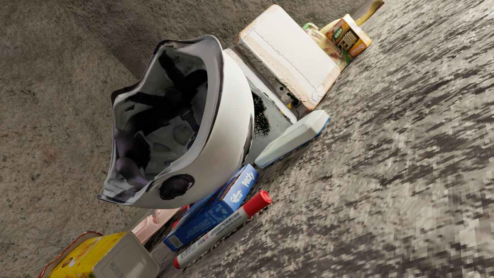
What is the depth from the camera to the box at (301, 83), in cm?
60.7
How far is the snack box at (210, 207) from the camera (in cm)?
50.5
